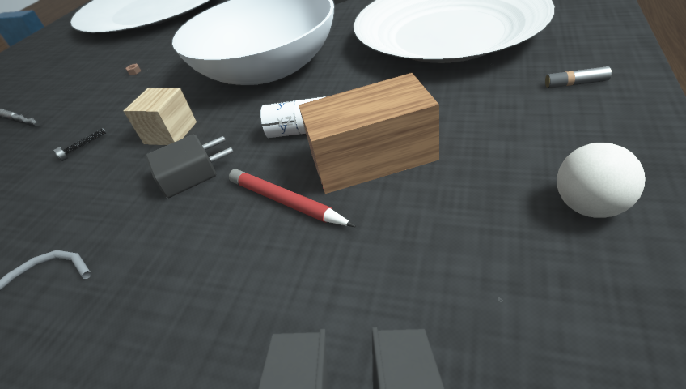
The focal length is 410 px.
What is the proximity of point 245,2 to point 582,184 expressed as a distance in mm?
391

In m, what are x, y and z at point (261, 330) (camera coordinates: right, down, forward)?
(-0.042, 0.069, 0.212)

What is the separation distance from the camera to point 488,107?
1.040 ft

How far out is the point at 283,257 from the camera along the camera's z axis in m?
0.244

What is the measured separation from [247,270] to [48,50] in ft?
1.787

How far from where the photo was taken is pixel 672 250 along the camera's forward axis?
0.679 ft

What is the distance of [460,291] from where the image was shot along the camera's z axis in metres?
0.209

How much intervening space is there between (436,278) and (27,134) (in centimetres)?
41.7

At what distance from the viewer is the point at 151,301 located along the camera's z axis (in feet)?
0.775

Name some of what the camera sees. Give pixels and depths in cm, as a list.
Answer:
- pen (288,198): 26.6 cm
- battery (283,118): 31.4 cm
- block (372,131): 25.3 cm
- ball (600,180): 20.4 cm
- charger (184,164): 29.0 cm
- bolt (78,145): 36.3 cm

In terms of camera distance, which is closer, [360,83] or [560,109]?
[560,109]

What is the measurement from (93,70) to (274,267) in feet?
1.350

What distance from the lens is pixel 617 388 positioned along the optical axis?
0.167m

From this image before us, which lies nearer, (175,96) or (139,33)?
(175,96)

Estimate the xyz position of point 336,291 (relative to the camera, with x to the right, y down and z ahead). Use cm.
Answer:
(-0.4, 5.2, 22.1)

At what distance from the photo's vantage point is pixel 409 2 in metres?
0.454

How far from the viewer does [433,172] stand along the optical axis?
0.903 feet

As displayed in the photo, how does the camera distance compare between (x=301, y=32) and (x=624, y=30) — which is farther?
(x=301, y=32)
